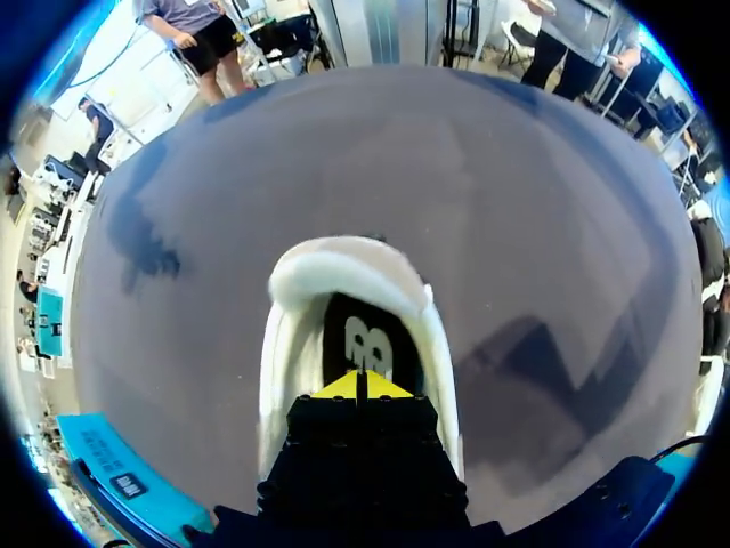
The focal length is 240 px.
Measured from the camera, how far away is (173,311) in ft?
0.683

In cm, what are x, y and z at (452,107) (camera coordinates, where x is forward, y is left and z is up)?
(21.9, -10.6, 20.4)

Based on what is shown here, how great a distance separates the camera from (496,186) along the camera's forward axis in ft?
0.622

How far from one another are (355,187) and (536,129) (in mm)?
251

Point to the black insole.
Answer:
(356, 336)

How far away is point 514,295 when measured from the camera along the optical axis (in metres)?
0.168

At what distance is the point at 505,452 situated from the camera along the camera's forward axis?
138mm

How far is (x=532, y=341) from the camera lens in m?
0.157

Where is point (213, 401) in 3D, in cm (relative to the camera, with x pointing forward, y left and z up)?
(18.1, 14.6, -11.9)

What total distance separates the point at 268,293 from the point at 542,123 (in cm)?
38.8

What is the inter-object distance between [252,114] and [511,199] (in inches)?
13.75

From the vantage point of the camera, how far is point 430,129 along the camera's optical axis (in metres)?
0.213

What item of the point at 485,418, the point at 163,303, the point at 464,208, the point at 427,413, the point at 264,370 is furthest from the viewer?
the point at 163,303

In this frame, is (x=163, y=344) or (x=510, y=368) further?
(x=163, y=344)

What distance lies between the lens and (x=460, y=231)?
185 millimetres

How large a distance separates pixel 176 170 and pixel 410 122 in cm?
34.8

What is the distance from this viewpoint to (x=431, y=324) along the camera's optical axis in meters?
0.085

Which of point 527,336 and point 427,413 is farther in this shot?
point 527,336
